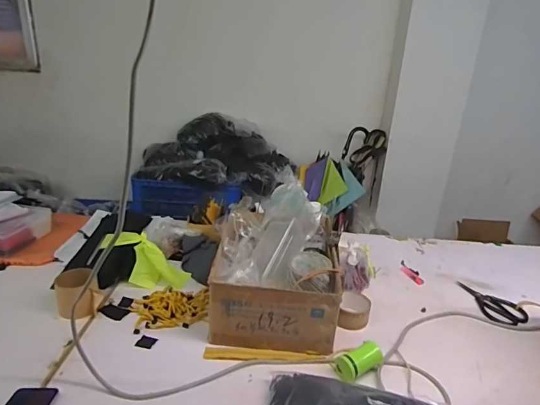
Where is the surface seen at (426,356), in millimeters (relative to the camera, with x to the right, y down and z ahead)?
(322, 316, 829)

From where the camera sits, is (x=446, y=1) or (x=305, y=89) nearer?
(x=446, y=1)

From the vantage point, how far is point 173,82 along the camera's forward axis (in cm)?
240.1

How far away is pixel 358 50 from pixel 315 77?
305 mm

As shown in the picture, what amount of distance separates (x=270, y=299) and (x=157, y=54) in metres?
1.902

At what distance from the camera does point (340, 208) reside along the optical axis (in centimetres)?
239.4

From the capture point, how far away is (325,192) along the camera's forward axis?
7.572 feet

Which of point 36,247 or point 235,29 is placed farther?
point 235,29

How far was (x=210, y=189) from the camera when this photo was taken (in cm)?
216.0

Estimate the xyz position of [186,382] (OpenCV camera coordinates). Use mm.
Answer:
(-151, 327, 739)

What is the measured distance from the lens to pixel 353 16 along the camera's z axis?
2472 millimetres

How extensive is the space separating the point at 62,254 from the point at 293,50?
1.937 metres

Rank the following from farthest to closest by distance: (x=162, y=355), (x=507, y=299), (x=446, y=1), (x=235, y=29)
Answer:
(x=235, y=29) → (x=446, y=1) → (x=507, y=299) → (x=162, y=355)

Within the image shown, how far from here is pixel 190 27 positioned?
7.630 ft

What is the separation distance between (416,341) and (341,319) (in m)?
0.165

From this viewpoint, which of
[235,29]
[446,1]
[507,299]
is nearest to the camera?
[507,299]

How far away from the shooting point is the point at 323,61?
255.7 cm

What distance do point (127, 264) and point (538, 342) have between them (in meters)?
0.977

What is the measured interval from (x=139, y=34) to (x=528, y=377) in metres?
1.666

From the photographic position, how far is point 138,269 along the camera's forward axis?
102.5cm

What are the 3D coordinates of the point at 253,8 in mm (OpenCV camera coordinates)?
(-95, -1151, 2423)

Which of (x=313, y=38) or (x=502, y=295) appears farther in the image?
(x=313, y=38)

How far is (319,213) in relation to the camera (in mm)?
983
